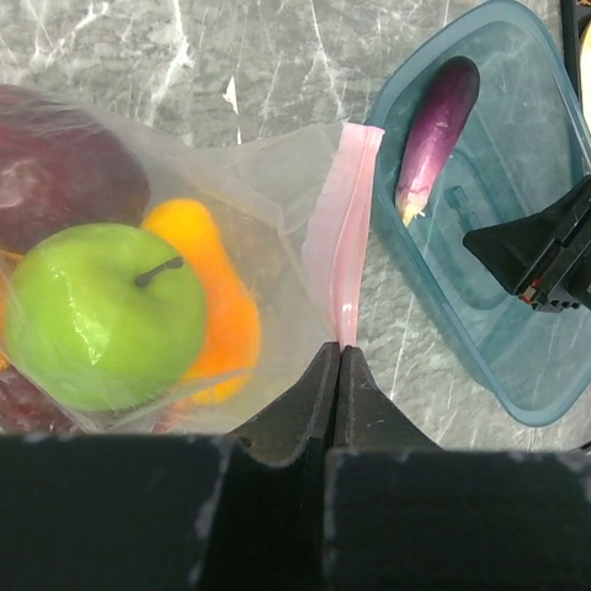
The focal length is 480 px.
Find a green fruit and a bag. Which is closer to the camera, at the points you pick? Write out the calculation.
Green fruit: pixel (104, 333), depth ≈ 19.8 cm
Bag: pixel (172, 280), depth ≈ 23.2 cm
Depths: 19.8 < 23.2
Closer to the camera: green fruit
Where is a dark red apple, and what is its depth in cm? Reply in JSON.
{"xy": [52, 171], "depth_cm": 26.2}
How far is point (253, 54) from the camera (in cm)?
35.9
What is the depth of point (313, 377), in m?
0.114
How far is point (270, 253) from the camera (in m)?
0.376
